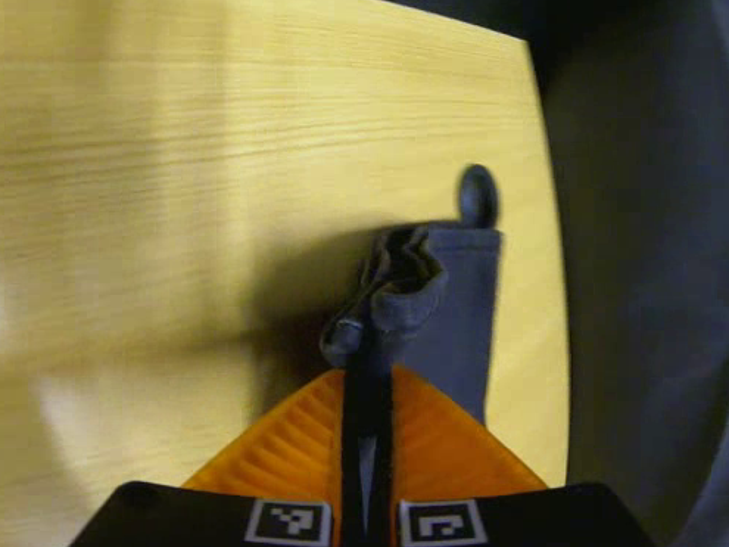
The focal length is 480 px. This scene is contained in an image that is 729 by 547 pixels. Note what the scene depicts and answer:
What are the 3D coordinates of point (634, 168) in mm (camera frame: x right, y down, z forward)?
(219, -87, 328)

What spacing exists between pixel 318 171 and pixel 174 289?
4.00 inches

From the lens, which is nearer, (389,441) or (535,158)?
(389,441)

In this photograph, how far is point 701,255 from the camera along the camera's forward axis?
0.305 metres

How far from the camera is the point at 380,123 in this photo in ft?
0.868

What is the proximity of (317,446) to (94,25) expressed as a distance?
192 millimetres

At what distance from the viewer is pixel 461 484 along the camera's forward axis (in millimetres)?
91

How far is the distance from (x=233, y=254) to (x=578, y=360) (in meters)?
0.363

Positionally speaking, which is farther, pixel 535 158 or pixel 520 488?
pixel 535 158

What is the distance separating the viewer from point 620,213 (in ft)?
1.149

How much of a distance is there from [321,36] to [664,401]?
44.2 cm

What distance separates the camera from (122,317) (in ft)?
0.570

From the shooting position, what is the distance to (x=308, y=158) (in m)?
0.232

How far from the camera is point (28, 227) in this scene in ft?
0.472

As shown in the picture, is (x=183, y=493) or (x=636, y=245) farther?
(x=636, y=245)

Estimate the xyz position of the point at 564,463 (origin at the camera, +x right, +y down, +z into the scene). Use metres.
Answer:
(0.228, 0.267, 0.483)

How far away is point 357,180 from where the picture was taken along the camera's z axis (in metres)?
0.256
